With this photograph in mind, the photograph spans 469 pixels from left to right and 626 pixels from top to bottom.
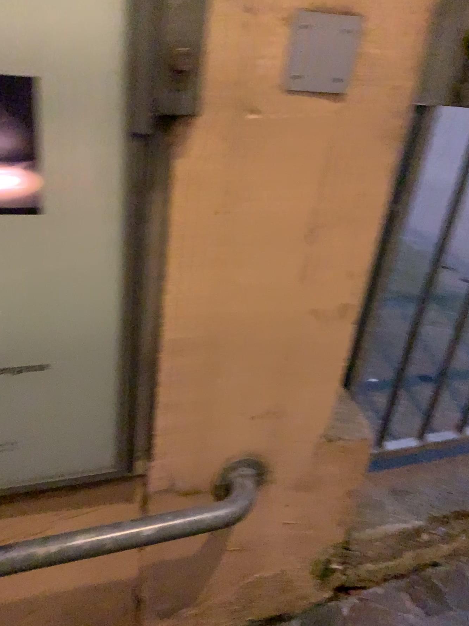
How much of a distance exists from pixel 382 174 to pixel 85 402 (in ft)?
1.76

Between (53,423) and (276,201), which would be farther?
(53,423)

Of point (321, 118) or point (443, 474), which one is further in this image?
point (443, 474)

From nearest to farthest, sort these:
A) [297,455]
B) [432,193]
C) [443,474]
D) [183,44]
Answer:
[183,44]
[297,455]
[443,474]
[432,193]

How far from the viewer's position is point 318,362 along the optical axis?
0.94 m

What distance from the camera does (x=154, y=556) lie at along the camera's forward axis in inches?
41.8

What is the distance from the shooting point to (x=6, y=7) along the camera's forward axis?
551 mm

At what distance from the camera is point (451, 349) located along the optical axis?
2.03 m

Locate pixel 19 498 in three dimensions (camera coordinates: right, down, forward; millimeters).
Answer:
(-336, 289, 892)

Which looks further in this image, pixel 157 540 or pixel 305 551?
pixel 305 551

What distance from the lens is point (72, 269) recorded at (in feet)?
2.34

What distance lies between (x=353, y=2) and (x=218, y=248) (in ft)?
1.14

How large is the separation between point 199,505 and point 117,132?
61 cm

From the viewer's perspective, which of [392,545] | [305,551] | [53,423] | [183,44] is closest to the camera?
[183,44]

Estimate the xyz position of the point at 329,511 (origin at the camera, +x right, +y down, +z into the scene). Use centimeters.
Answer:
(20, 41, 118)

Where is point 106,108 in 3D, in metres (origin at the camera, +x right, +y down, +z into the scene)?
(-0.14, -0.23, 0.62)

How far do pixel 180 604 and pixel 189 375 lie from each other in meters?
0.57

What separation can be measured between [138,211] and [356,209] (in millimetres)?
311

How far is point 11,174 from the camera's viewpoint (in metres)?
0.78

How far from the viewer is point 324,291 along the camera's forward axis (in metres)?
0.87

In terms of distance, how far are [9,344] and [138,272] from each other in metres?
0.19

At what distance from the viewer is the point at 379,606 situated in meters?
1.34

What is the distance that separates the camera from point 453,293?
2484mm
